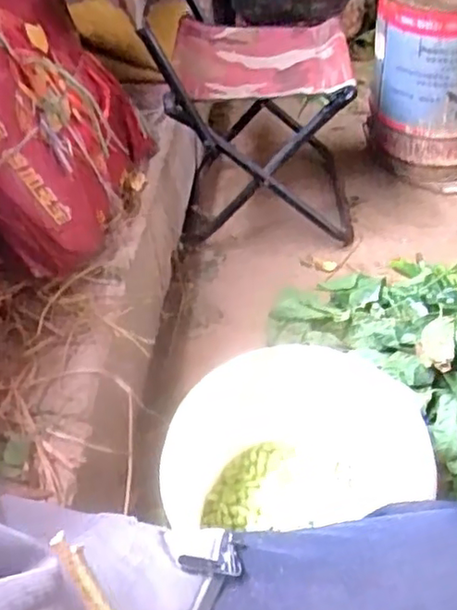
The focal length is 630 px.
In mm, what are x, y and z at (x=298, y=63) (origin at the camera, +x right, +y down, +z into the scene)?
(127, -432, 1171)

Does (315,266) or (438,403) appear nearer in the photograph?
(438,403)

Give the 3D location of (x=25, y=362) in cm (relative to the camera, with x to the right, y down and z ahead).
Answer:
(-25.1, 7.2, 78.6)

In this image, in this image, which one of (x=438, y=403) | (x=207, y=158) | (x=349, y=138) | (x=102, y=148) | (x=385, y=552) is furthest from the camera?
(x=349, y=138)

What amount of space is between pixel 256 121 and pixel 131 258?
772 millimetres

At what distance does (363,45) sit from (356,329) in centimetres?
144.2

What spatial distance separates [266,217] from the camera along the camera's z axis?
1.288 metres

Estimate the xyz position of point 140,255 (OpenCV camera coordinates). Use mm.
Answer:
(-132, -74, 958)

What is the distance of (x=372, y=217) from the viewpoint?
1339 mm

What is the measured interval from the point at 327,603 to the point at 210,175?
120.2cm

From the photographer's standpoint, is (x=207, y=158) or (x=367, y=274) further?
(x=207, y=158)

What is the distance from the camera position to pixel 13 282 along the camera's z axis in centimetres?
83.8

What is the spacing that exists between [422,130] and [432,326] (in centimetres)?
73.2

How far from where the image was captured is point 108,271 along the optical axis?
0.901m

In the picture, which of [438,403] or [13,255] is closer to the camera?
[438,403]

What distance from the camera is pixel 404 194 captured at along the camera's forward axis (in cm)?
140.2

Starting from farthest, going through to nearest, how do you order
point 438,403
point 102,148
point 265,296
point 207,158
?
point 207,158 > point 265,296 > point 102,148 > point 438,403

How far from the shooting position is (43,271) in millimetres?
843

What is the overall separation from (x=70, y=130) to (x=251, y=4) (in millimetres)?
1032

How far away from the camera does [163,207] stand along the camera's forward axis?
3.639 ft

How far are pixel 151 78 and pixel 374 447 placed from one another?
0.900 meters

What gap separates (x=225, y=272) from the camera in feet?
3.952

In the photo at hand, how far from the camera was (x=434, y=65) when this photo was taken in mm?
1257
